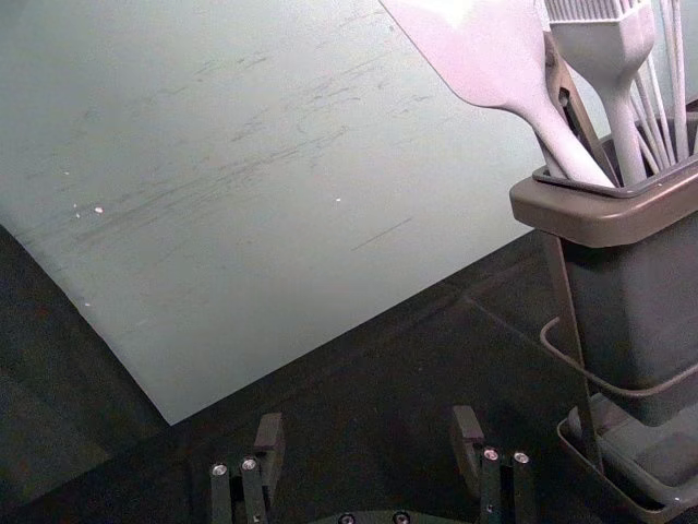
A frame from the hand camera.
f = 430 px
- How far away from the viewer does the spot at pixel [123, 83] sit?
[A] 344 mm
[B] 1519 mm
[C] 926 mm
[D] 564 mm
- [D] 564 mm
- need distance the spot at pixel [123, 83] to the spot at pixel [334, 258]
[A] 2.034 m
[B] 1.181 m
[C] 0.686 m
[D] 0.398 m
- [D] 0.398 m
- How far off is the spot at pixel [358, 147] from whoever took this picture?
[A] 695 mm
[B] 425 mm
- [A] 695 mm
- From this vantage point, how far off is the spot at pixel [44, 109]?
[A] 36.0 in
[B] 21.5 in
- [B] 21.5 in
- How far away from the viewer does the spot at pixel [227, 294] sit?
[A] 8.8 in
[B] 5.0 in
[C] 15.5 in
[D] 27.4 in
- [D] 27.4 in
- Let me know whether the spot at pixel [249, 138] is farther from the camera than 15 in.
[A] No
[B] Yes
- [B] Yes
